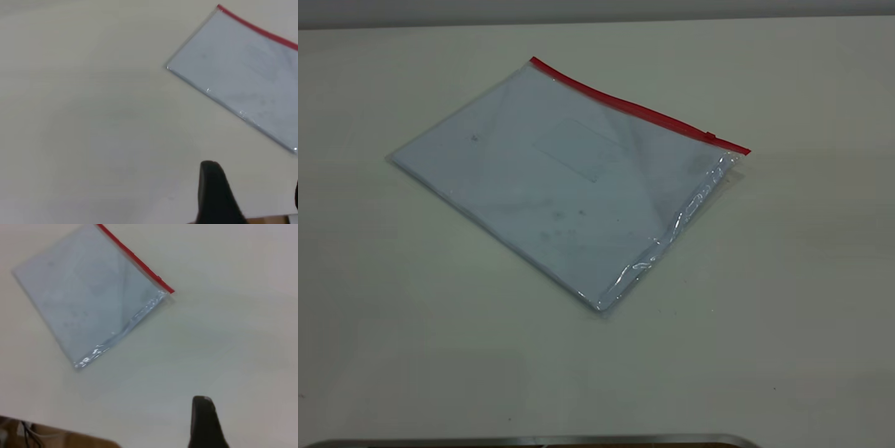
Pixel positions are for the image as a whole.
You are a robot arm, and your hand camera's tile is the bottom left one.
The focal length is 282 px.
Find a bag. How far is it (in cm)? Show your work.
Position in the image: (87, 289)
Edges: (44, 321), (138, 258)
Size in pixels = √((138 − 44)² + (321 − 258)²) = 113 px
Physical size ≈ 23.2 cm
Distance from the camera = focal length × physical size / size in pixels = 282 × 23.2 / 113 = 57.9 cm
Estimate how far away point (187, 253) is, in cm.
59.2
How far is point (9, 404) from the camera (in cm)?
51.0
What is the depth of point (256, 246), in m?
0.573
